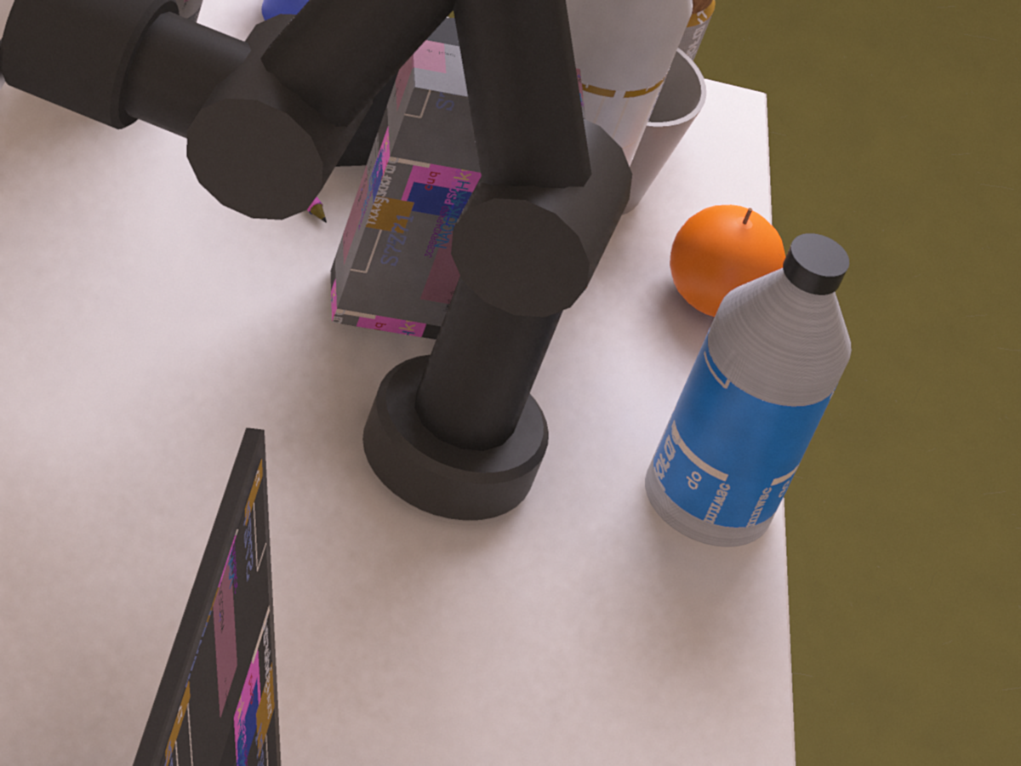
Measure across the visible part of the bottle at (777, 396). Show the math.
Real size ≈ 6.9 cm
Edge pixels: (696, 358), (821, 417)
Size in pixels = √((821 - 696)² + (417 - 358)²) = 138 px
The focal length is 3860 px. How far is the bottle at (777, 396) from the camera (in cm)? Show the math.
Depth = focal length × real size / size in pixels = 3860 × 6.9 / 138 = 193.0 cm
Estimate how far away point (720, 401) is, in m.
1.918
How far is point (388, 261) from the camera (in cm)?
198.4
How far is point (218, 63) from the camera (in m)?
1.815
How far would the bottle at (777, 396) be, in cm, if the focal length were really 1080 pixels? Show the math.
Depth = focal length × real size / size in pixels = 1080 × 6.9 / 138 = 54.0 cm
